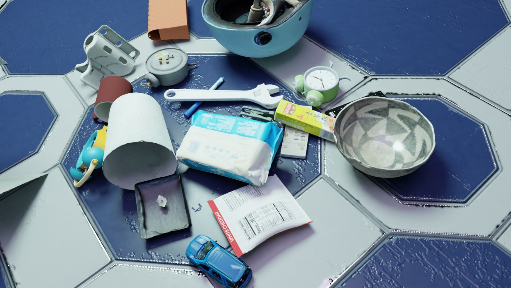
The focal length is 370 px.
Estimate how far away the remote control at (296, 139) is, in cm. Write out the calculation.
Opposite edges: (296, 129), (291, 157)
Actual size across the view ≈ 6.1 cm
Size in pixels = √((296 - 291)² + (157 - 129)²) = 28 px
Depth = focal length · actual size / size in pixels = 370 · 6.1 / 28 = 80.6 cm
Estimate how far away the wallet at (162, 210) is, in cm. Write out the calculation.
Opposite edges: (155, 179), (166, 233)
Actual size across the view ≈ 10.2 cm
Size in pixels = √((166 - 155)² + (233 - 179)²) = 55 px
Depth = focal length · actual size / size in pixels = 370 · 10.2 / 55 = 68.6 cm
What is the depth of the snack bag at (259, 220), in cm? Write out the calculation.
Opposite edges: (221, 229), (292, 195)
Actual size across the view ≈ 13.9 cm
Size in pixels = √((292 - 221)² + (229 - 195)²) = 79 px
Depth = focal length · actual size / size in pixels = 370 · 13.9 / 79 = 65.1 cm
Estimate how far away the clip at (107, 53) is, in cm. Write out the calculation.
Opposite edges: (122, 37), (85, 83)
Actual size across the view ≈ 14.5 cm
Size in pixels = √((122 - 85)² + (83 - 37)²) = 59 px
Depth = focal length · actual size / size in pixels = 370 · 14.5 / 59 = 90.9 cm
